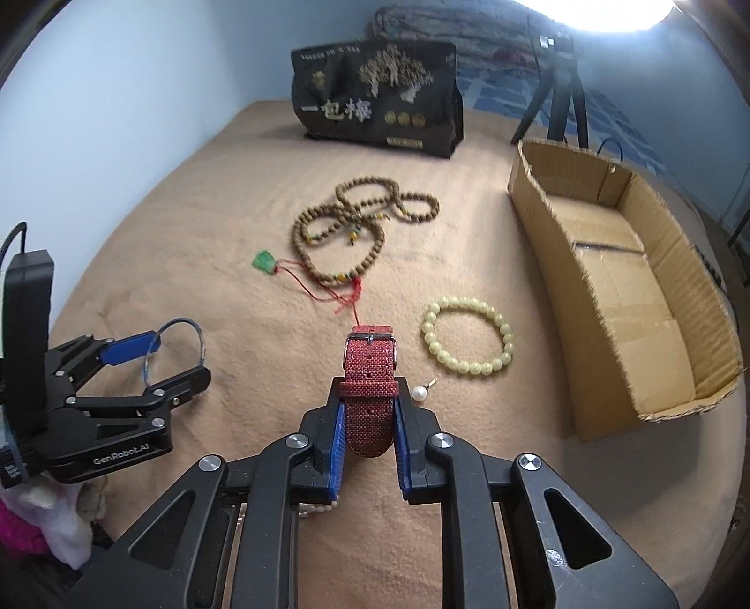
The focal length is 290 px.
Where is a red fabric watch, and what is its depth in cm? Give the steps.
Location: (368, 389)
Edges: (339, 391), (398, 391)
Size in the image = 398 - 339 = 59 px
Real size ≈ 2.1 cm
Distance = focal length · real size / size in the image = 290 · 2.1 / 59 = 10.3 cm
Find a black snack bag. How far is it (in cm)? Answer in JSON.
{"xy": [371, 92], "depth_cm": 28.2}
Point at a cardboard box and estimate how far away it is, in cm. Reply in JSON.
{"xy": [592, 227], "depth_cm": 21.7}
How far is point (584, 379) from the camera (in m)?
0.129
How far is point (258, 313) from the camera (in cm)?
21.3
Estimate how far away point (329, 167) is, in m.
0.315
